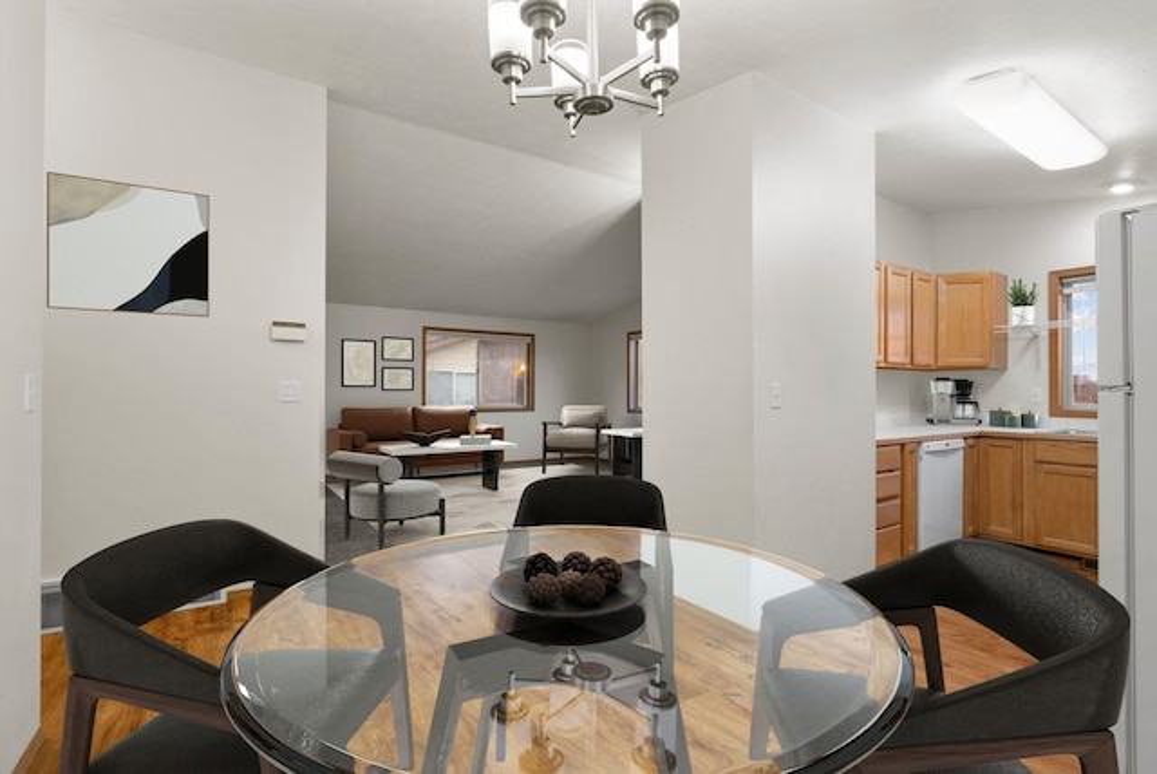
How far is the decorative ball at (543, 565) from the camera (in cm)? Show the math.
Edges: (523, 568), (558, 568)
Physical size ~ 7.3 cm
Apparent size = 558 - 523 = 35 px
Focal length ~ 630 px
Depth = focal length * physical size / apparent size = 630 * 7.3 / 35 = 131.4 cm
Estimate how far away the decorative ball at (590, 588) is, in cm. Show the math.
Edges: (567, 593), (607, 593)
Physical size ~ 7.4 cm
Apparent size = 607 - 567 = 40 px
Depth = focal length * physical size / apparent size = 630 * 7.4 / 40 = 116.5 cm
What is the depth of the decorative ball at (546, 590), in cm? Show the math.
Edges: (525, 590), (563, 590)
Physical size ~ 7.0 cm
Apparent size = 563 - 525 = 38 px
Depth = focal length * physical size / apparent size = 630 * 7.0 / 38 = 116.1 cm
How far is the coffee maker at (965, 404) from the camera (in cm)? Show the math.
Edges: (968, 379), (966, 423)
Physical size ~ 35.4 cm
Apparent size = sqrt((968 - 966)**2 + (423 - 379)**2) = 44 px
Depth = focal length * physical size / apparent size = 630 * 35.4 / 44 = 506.9 cm
